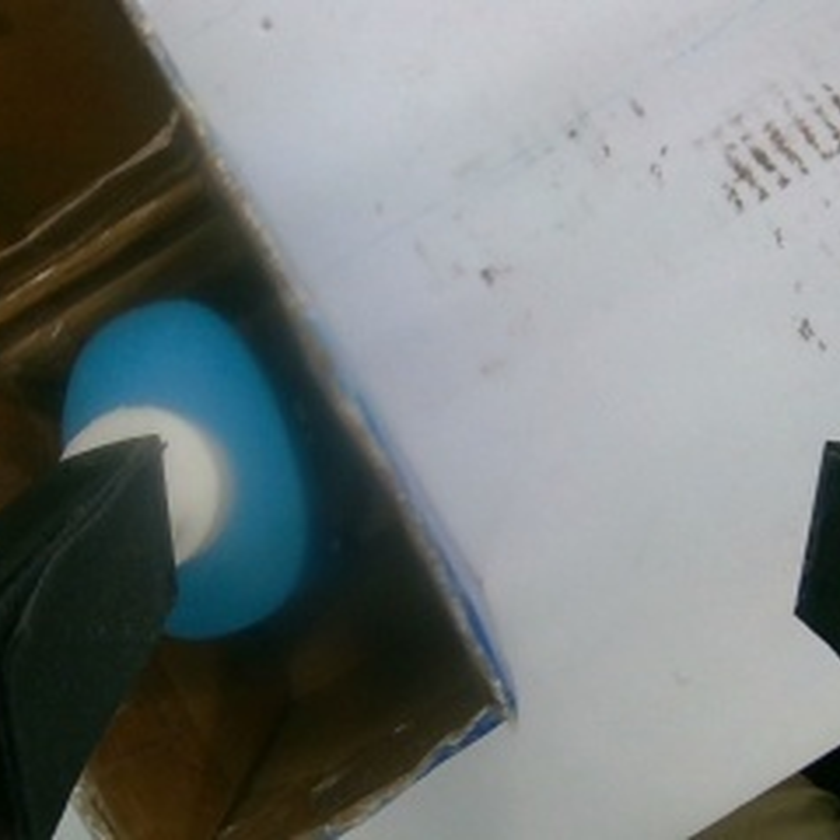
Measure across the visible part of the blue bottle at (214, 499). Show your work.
Physical span ≈ 8.2 cm
Edges: (112, 319), (278, 611)
Span in the image = √((278 - 112)² + (611 - 319)²) = 336 px
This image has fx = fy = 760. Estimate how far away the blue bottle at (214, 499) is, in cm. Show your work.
Distance = focal length × physical span / span in the image = 760 × 8.2 / 336 = 18.5 cm
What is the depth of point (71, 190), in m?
0.338
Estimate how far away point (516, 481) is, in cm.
33.8
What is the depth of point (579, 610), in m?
0.335
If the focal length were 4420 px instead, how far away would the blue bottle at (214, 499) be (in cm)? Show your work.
Distance = focal length × physical span / span in the image = 4420 × 8.2 / 336 = 107.9 cm
